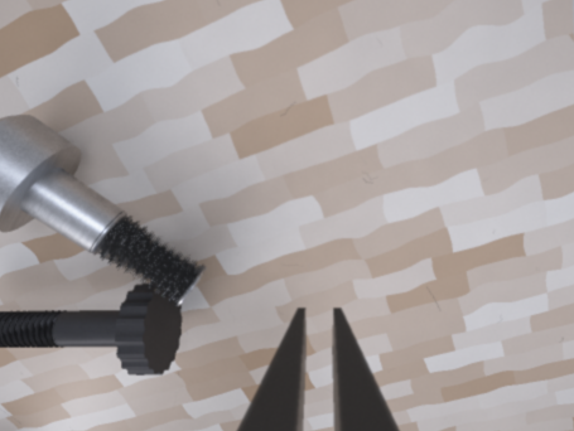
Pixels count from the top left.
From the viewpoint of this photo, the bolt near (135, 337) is 14.1 centimeters away.
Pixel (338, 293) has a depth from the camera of 16.7 centimeters.
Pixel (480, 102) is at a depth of 13.1 centimeters.
